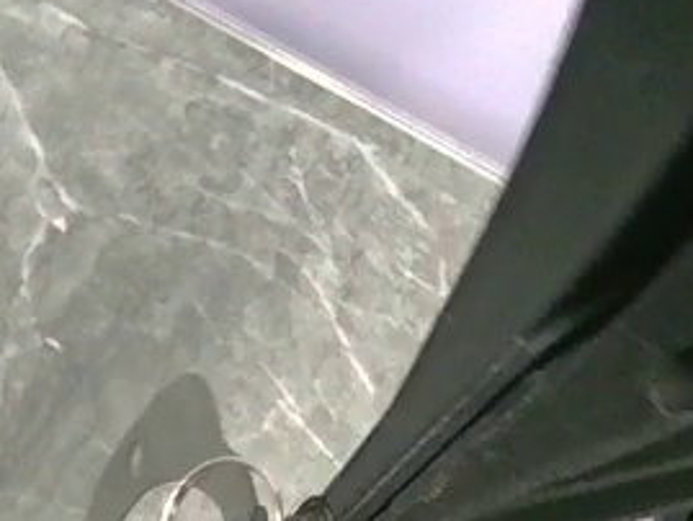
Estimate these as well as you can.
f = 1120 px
which one closer to camera, the point at column 32, row 328 or the point at column 516, row 506? Format: JSON
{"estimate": "point at column 516, row 506"}
Which object, the point at column 689, row 107 or the point at column 73, row 339, has more distance to the camera? Format: JSON
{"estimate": "point at column 73, row 339"}
Distance between the point at column 336, row 248 and the point at column 398, row 308 please
[cm] Format: JSON
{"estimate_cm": 4.8}
Is the separation between the point at column 336, row 248 and the camera under 80 centimeters? Format: JSON
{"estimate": true}
Please estimate how far the point at column 689, row 107 lies from the point at column 68, row 300. [cm] Format: JSON
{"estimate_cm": 44.7}
